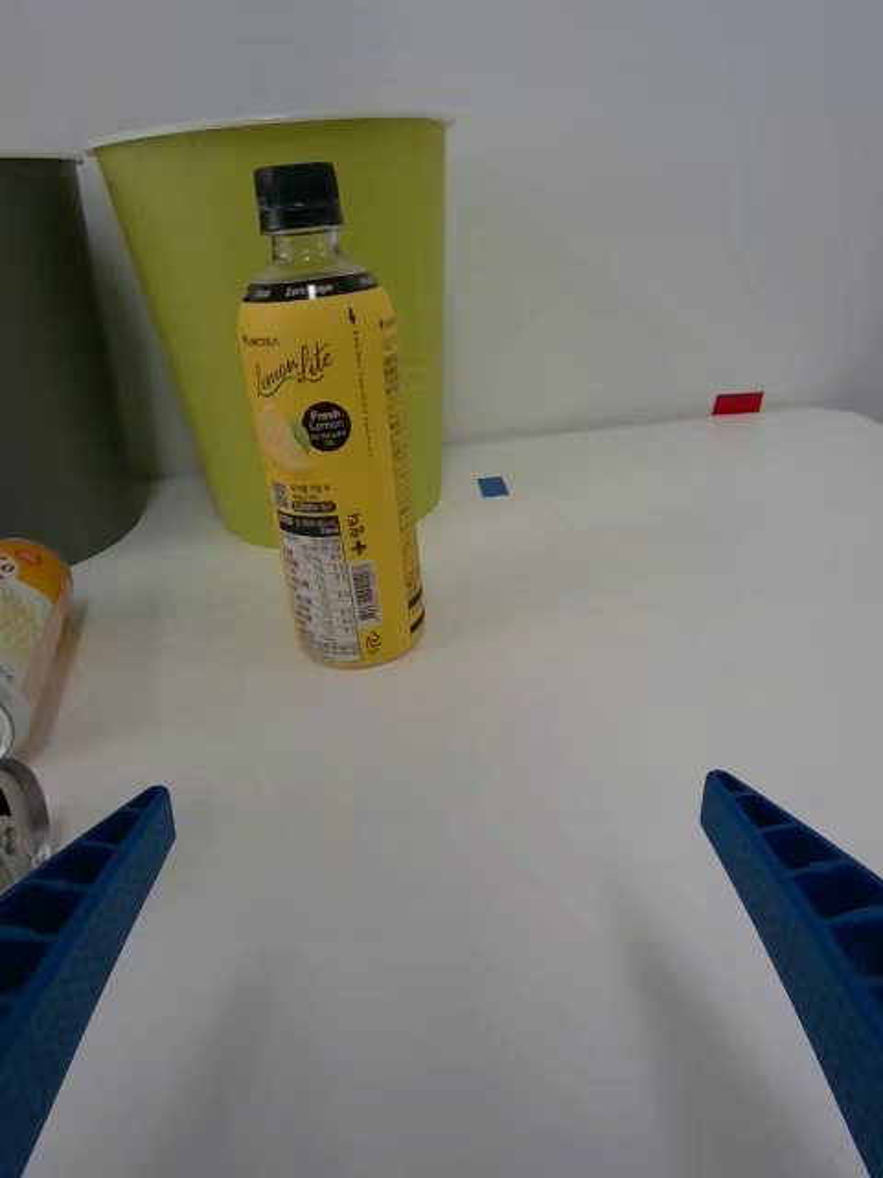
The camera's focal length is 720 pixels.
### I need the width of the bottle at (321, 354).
5.9 cm

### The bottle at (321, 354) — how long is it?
20.3 cm

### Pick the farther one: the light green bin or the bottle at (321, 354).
the light green bin

